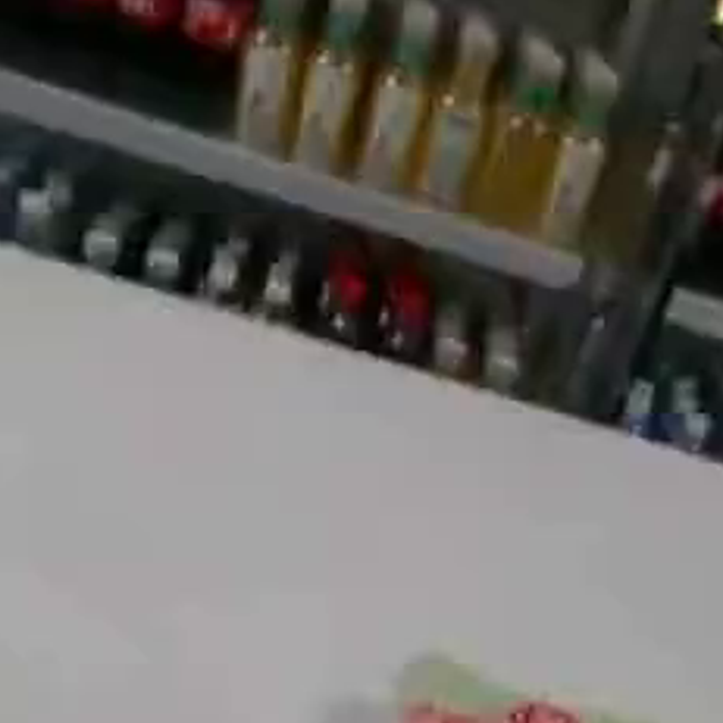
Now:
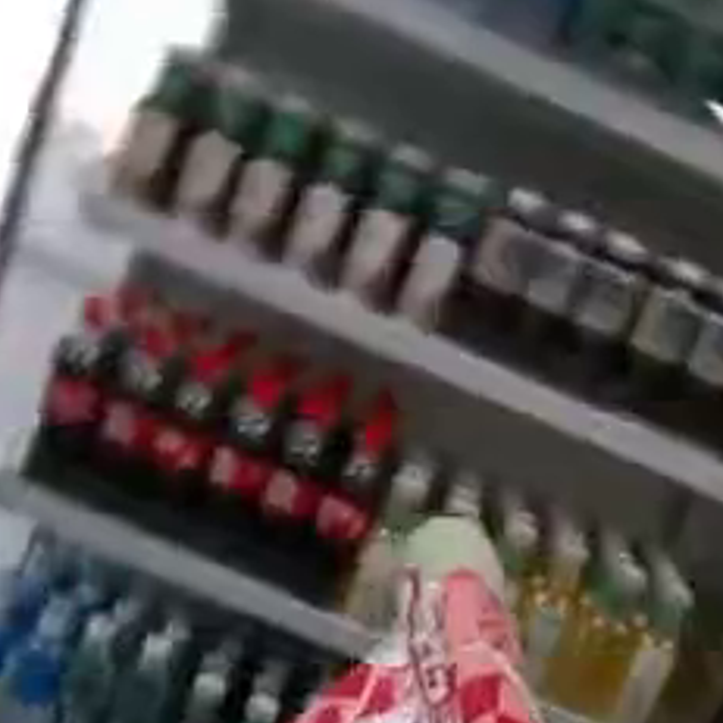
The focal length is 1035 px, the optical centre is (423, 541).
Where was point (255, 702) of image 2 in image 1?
[155, 256]
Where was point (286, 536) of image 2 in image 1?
[153, 49]
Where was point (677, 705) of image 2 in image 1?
[608, 211]
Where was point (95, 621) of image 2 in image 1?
out of view
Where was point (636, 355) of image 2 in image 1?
out of view
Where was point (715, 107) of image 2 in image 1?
out of view
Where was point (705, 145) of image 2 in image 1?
out of view
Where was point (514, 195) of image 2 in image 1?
out of view
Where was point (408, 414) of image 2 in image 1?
out of view
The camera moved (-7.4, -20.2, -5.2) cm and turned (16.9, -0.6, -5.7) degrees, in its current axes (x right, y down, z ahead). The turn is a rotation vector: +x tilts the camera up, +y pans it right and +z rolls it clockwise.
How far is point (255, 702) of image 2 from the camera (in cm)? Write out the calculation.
In image 1: (155, 256)
Lens distortion: small
Without the rotation = (155, 256) rotated by (-16.9, 0.6, 5.7) degrees = (190, 545)
Parallax in y = 545 - 702 = -157 px
Pixels from centre = 545 - 541 = 4 px
Depth = (focal length * move down - pixels from centre * move ahead) / parallax = (1035 * (-20.2) - 4 * (-5.2)) / (-157) = (-20907 - (-20.8)) / (-157) = -20886.2 / (-157) = 133.0 cm
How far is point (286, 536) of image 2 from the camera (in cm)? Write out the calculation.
In image 1: (153, 49)
Lens distortion: small
Without the rotation = (153, 49) rotated by (-16.9, 0.6, 5.7) degrees = (219, 365)
Parallax in y = 365 - 536 = -171 px
Pixels from centre = 365 - 541 = -176 px
Depth = (focal length * move down - pixels from centre * move ahead) / parallax = (1035 * (-20.2) - (-176) * (-5.2)) / (-171) = (-20907 - 915.2) / (-171) = -21822.2 / (-171) = 127.6 cm
